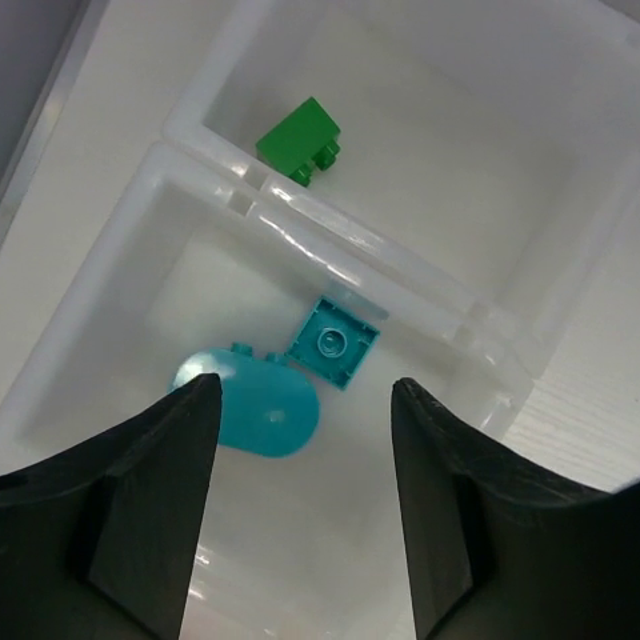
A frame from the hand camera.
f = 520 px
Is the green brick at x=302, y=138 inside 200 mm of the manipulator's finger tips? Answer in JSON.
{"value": true}
